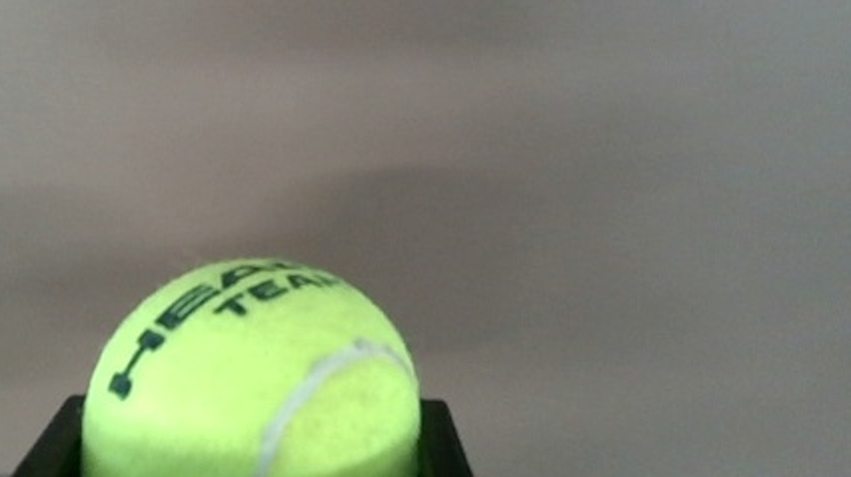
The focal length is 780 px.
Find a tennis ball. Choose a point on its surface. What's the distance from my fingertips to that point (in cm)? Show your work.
Where the fingertips would meet: pixel (261, 436), depth ≈ 16.4 cm
Tennis ball: pixel (252, 416), depth ≈ 12.5 cm
Ahead = object depth - fingertip depth = 12.5 - 16.4 = -3.9 cm
Right of the fingertips ≈ 0.1 cm
Down from the fingertips ≈ -1.7 cm
Distance = √(ahead² + right² + down²) = √((-3.9)² + 0.1² + (-1.7)²) = 4.3 cm
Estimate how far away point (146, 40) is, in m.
0.212
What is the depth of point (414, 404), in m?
0.142
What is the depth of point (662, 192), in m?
0.246
